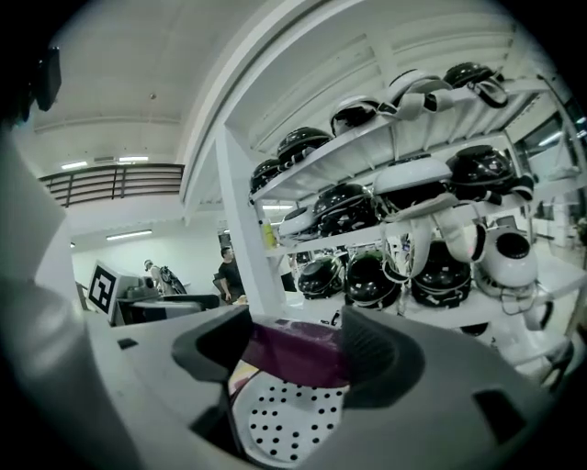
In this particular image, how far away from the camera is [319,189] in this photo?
1228 millimetres

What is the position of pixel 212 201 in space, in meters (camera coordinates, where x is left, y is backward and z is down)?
(1.978, -3.077, -0.827)

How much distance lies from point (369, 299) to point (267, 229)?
30.08 inches

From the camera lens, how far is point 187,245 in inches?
137.75

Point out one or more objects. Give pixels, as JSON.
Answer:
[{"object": "lid", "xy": [298, 359]}, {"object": "plate", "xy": [288, 414]}]

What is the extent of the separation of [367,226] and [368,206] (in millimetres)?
113

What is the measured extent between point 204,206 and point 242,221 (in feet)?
8.771

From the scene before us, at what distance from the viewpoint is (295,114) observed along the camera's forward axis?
52.49 inches

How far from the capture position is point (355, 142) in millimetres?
520

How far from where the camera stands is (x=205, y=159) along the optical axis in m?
1.348

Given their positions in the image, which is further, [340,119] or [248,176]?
[248,176]

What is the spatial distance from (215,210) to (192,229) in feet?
4.395

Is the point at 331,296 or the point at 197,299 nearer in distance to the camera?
the point at 197,299

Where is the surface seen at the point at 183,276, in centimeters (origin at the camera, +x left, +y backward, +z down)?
(310.0, -320.8, 116.6)

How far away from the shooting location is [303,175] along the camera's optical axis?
0.798 metres

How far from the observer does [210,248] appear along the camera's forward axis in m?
3.953

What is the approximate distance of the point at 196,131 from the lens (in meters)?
2.881

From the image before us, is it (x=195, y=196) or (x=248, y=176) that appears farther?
(x=195, y=196)
